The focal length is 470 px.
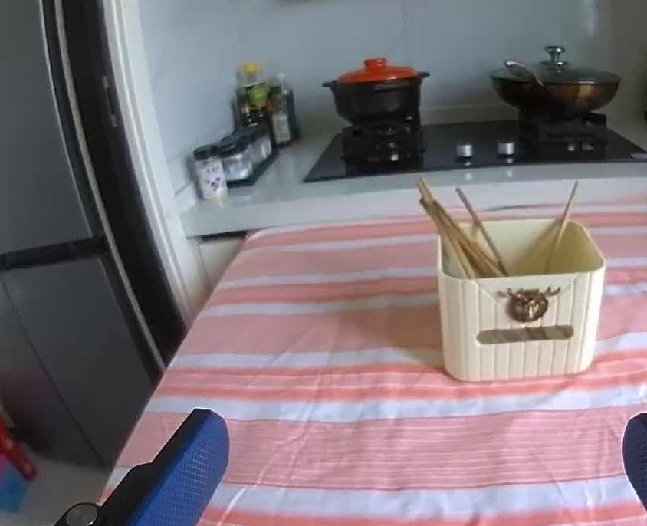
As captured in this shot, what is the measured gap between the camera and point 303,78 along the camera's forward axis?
4.403ft

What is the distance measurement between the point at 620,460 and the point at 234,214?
0.791 meters

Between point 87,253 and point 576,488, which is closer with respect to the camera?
point 576,488

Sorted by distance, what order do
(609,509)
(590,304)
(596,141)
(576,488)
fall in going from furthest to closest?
(596,141), (590,304), (576,488), (609,509)

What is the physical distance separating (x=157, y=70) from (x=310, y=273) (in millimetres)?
526

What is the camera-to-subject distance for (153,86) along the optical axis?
2.777ft

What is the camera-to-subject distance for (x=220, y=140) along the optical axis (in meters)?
1.162

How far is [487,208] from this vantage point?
0.828 meters

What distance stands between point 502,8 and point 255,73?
0.723 meters

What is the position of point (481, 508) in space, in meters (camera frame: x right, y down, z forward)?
(0.120, 0.199, 0.330)

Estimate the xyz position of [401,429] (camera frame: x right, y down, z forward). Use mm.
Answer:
(70, 159, 428)

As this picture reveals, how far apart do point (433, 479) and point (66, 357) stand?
1.122 metres

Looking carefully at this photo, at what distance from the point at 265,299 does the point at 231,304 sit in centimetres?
5.4

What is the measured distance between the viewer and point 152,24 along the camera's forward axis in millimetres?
823

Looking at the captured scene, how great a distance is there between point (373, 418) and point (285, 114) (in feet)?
3.379

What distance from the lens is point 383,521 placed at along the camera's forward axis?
13.46 inches

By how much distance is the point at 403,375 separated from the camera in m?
0.494

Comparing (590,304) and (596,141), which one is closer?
(590,304)

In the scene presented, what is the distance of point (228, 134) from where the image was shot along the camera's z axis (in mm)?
1226

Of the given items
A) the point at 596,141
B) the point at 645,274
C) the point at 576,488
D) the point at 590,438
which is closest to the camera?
the point at 576,488

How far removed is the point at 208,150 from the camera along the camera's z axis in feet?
3.117

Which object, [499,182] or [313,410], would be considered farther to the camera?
[499,182]

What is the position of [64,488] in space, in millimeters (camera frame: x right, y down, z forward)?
(-968, 760, 1367)
